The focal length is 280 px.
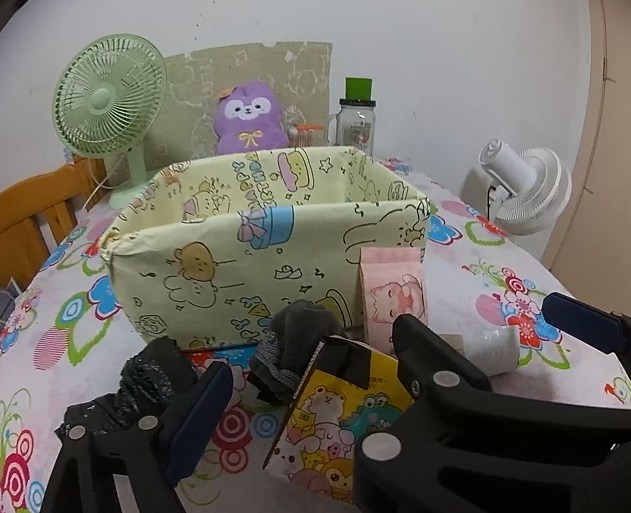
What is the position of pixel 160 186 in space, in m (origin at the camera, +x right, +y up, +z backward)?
(-0.140, 0.066, -0.224)

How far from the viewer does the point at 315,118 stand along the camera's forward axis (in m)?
0.621

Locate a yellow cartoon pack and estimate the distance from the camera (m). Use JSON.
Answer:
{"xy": [347, 425], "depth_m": 0.103}

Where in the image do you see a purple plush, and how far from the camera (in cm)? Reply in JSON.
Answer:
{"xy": [250, 117], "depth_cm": 49.1}

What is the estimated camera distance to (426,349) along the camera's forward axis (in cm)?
8.2

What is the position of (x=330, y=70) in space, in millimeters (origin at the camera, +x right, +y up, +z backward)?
(27, 438, -559)

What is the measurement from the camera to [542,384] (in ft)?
0.478

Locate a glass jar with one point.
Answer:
[356,121]

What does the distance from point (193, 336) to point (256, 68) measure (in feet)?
1.955

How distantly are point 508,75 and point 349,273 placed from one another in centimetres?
93.3

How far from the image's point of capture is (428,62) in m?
0.571

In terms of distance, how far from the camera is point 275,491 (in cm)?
10.8

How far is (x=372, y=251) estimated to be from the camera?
0.161 meters

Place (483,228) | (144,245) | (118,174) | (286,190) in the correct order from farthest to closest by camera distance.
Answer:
1. (118,174)
2. (483,228)
3. (286,190)
4. (144,245)

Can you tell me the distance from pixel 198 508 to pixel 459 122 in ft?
3.026

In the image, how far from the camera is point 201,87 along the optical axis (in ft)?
1.703

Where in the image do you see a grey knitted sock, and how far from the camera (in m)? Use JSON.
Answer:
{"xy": [296, 343], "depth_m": 0.143}

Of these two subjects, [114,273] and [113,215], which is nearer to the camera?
[114,273]

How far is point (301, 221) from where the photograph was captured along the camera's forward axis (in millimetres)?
142

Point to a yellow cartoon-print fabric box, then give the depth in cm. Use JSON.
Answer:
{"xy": [223, 264], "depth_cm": 14.4}

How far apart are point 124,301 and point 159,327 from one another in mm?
30

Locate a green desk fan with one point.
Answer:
(108, 98)

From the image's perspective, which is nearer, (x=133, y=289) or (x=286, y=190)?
(x=133, y=289)
